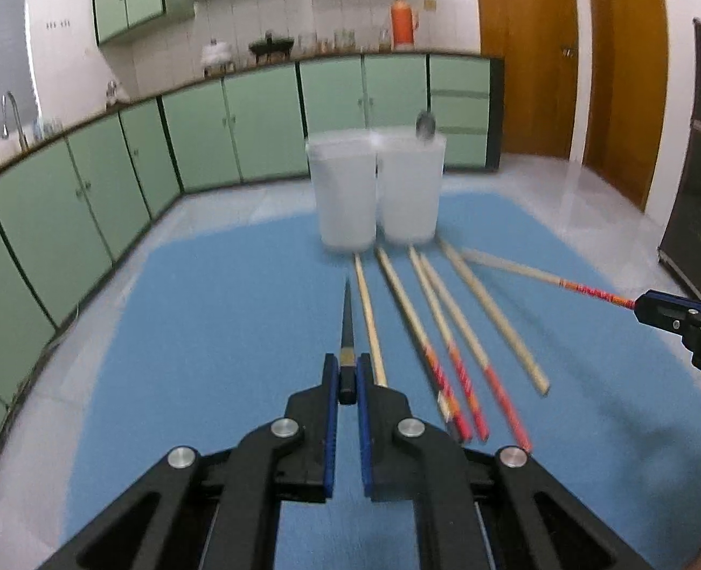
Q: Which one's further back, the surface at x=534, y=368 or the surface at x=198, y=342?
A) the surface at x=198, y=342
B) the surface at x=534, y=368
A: A
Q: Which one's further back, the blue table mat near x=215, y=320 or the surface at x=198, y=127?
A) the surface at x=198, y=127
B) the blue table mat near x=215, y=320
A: A
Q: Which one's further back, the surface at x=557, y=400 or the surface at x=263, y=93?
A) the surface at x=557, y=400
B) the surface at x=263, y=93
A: B
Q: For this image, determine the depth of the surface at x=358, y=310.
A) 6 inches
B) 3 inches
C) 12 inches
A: C
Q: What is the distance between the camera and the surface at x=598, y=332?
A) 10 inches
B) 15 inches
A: A
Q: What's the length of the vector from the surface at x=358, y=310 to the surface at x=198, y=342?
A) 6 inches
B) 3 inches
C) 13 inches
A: A
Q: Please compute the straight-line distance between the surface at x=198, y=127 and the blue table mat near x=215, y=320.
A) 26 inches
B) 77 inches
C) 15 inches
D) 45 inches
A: B
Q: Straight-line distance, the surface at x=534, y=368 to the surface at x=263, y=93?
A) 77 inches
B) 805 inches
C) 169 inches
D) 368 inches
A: A
